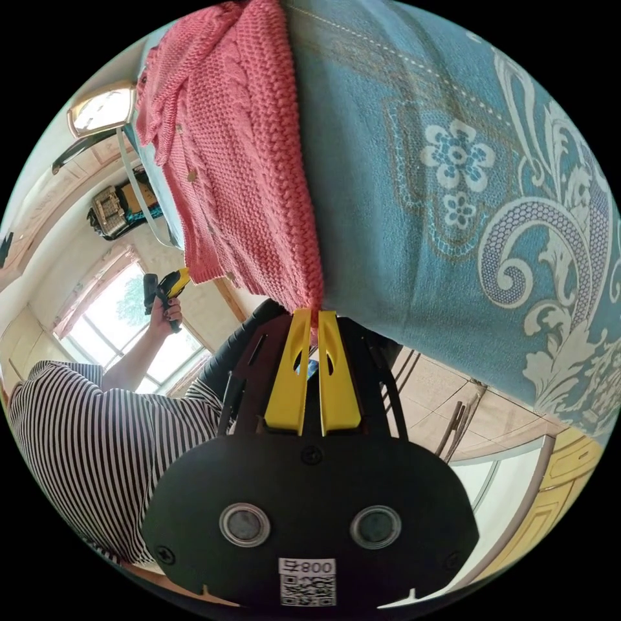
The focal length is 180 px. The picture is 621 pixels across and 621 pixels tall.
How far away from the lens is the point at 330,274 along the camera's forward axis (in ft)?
0.593

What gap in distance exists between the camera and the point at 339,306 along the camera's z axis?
20.0 centimetres

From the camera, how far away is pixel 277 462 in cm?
4.2

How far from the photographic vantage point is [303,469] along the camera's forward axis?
1.60 inches

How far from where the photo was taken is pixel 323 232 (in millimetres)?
154

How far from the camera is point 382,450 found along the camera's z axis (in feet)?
0.147

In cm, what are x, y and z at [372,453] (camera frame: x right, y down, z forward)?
(1.8, 4.2, 4.4)

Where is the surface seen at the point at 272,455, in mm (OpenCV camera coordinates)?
(-13, 41, 44)

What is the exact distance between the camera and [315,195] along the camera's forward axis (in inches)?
5.26

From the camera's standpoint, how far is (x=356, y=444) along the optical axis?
47mm

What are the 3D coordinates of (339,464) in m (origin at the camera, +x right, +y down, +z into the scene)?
(0.007, 0.043, 0.042)

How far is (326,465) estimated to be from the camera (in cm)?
4.2
